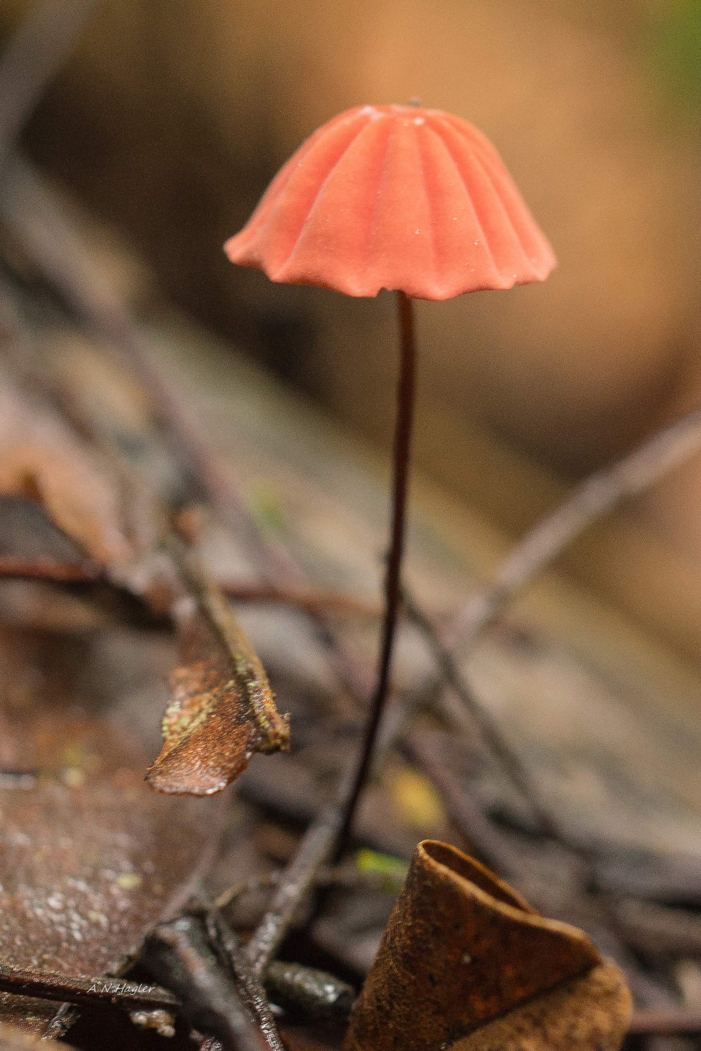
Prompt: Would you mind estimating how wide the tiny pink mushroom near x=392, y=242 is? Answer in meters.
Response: 0.015

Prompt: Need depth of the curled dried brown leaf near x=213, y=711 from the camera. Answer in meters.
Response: 0.039

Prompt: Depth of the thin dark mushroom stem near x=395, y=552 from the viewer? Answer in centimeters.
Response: 4.6

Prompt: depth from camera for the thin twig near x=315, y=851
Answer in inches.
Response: 1.9

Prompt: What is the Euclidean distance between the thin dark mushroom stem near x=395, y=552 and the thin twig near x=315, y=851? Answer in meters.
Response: 0.017

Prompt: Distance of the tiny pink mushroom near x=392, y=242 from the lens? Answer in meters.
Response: 0.038

